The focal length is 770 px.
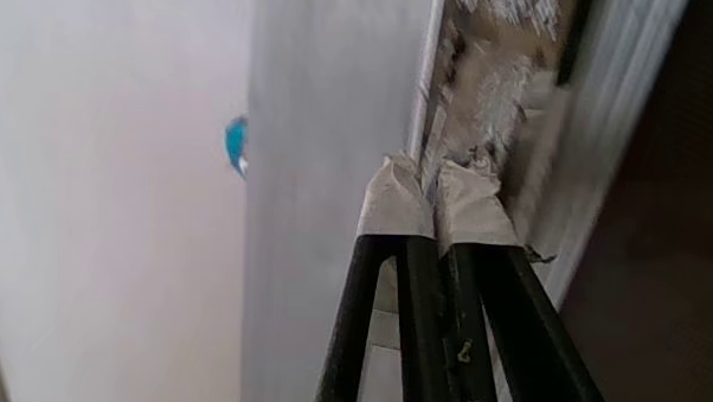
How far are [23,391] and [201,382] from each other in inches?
19.01

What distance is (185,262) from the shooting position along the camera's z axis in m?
0.631

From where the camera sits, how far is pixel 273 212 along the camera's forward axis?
0.195 meters

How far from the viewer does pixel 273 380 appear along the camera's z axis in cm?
23.3

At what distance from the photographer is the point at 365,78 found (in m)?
0.159

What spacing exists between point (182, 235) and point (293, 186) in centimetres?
44.7

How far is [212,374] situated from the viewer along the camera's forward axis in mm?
681

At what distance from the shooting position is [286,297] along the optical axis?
8.21 inches

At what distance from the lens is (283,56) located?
167 mm

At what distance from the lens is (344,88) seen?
163 millimetres

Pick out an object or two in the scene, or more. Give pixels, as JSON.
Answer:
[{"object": "latch plate", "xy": [505, 37]}]

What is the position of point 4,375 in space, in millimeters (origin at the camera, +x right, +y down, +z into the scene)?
(-496, 247, 1076)

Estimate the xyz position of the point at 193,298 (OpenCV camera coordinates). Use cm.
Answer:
(-13.7, 8.3, 64.6)

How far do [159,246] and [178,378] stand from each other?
0.152 meters
